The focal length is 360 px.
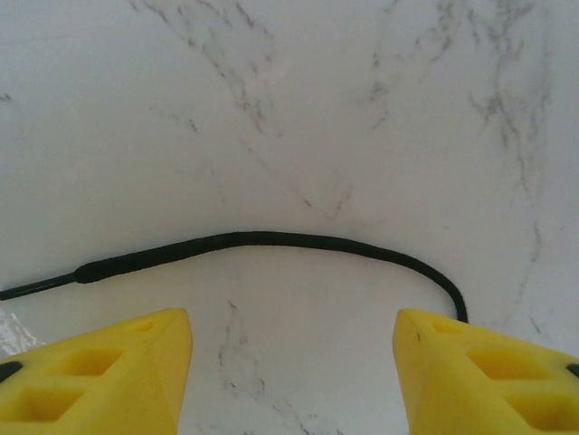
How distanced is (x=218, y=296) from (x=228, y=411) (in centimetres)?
4.0

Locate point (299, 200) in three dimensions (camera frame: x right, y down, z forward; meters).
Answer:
(0.003, -0.005, 0.106)

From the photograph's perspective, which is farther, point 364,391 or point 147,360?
point 364,391

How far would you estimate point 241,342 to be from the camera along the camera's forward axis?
0.109 metres

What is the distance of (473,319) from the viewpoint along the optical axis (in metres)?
0.145

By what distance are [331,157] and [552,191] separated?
0.104m

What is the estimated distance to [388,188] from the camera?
0.116 metres

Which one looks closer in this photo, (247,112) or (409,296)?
(247,112)

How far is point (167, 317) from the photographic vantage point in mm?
83

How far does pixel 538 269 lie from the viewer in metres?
0.153

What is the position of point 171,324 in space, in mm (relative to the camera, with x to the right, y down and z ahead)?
(-27, 25, 81)

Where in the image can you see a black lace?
(271, 239)

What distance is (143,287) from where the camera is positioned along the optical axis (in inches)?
3.76

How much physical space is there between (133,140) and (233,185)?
2.8 centimetres

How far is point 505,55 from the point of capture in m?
0.122

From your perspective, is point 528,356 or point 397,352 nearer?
point 528,356

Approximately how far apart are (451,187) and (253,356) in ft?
0.293

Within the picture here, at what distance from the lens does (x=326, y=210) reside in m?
0.110
